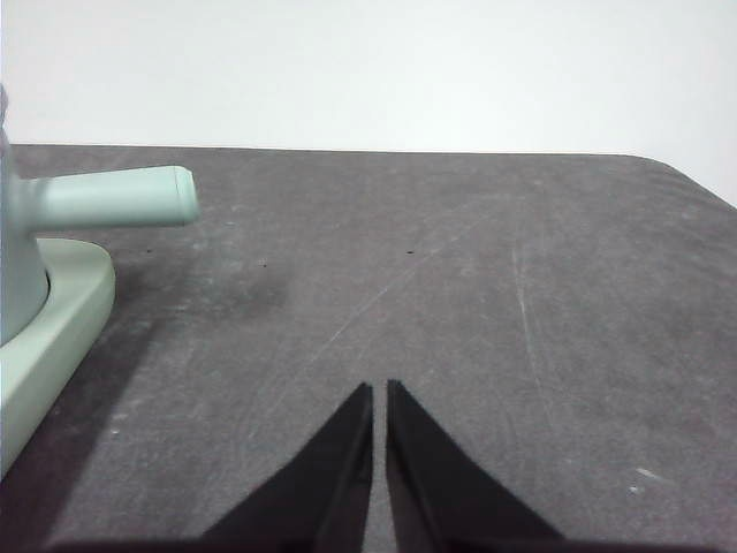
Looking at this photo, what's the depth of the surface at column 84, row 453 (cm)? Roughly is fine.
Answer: The camera is 26 centimeters from the surface at column 84, row 453.
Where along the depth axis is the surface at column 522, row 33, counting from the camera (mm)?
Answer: Estimated at 639 millimeters.
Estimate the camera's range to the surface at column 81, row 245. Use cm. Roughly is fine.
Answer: Approximately 33 centimeters.
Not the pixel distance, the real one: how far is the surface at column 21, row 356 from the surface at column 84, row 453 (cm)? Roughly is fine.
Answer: Straight line: 6 centimeters.
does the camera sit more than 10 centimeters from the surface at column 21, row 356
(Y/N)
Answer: Y
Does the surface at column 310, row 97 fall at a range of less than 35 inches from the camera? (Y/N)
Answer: Y
